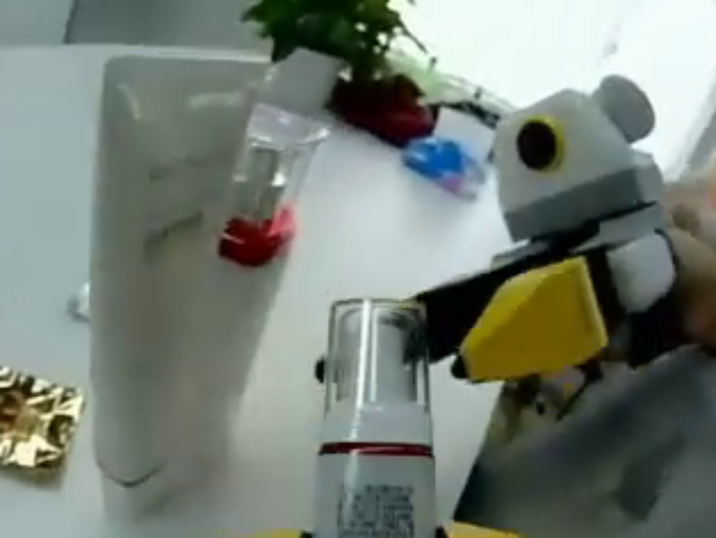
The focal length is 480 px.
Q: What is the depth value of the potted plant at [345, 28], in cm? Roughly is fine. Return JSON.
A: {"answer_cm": 84}
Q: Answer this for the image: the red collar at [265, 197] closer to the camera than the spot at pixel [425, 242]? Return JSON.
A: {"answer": true}
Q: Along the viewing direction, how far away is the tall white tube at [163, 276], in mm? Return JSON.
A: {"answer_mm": 126}
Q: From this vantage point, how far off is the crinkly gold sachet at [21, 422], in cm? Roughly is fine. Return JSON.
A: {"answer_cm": 19}
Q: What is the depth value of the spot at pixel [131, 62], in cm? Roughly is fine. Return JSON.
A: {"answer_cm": 9}
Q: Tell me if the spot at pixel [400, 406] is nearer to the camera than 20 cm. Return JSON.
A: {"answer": true}
